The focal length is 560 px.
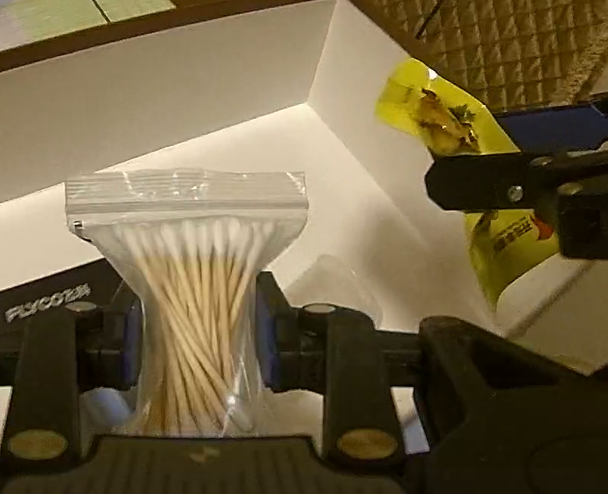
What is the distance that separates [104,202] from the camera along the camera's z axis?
0.157m

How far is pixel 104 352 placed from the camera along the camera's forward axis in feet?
0.331

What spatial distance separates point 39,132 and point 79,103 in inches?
1.14

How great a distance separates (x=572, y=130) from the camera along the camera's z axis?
0.214 m

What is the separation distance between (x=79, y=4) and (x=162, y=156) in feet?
0.684

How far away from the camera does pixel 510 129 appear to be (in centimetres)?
23.0

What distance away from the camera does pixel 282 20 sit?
34.9cm

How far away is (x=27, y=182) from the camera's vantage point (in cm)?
32.1

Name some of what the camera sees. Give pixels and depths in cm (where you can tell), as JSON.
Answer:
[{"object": "flat black packet", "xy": [47, 300]}, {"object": "open cardboard box", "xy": [87, 86], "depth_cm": 29.1}]

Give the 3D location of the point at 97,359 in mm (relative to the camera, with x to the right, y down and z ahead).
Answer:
(-38, 22, 100)

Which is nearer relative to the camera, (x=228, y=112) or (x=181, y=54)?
(x=181, y=54)

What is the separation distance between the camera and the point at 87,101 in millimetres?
301

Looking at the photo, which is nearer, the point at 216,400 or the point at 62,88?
the point at 216,400

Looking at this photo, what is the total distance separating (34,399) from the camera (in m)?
0.070

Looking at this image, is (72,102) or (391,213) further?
(391,213)

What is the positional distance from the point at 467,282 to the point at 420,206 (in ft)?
0.203

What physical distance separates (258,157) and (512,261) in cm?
25.1

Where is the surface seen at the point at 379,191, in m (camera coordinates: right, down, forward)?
(0.056, -0.040, 0.412)
